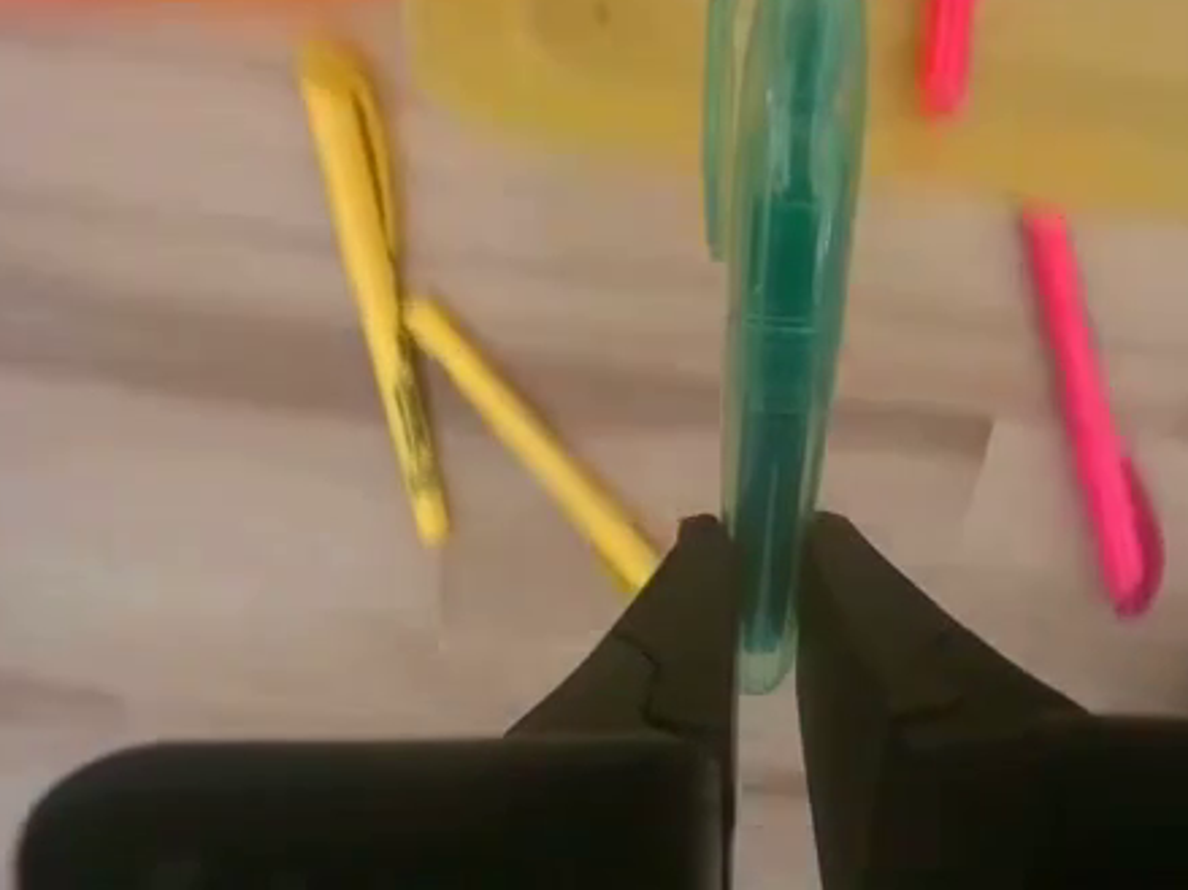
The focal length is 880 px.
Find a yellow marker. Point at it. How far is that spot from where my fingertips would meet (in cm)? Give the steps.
Where the fingertips would meet: pixel (751, 557), depth ≈ 10.9 cm
Yellow marker: pixel (347, 133), depth ≈ 21.3 cm
Forward = object depth − fingertip depth = 21.3 − 10.9 = 10.4 cm
Right of the fingertips ≈ -8.9 cm
Down from the fingertips ≈ -8.6 cm
Straight-line distance = √(forward² + right² + down²) = √(10.4² + (-8.9)² + (-8.6)²) = 16.2 cm
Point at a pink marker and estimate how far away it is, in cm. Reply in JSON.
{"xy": [1118, 507], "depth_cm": 24.5}
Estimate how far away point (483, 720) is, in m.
0.290
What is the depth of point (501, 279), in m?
0.233
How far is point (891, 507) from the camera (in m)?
0.255
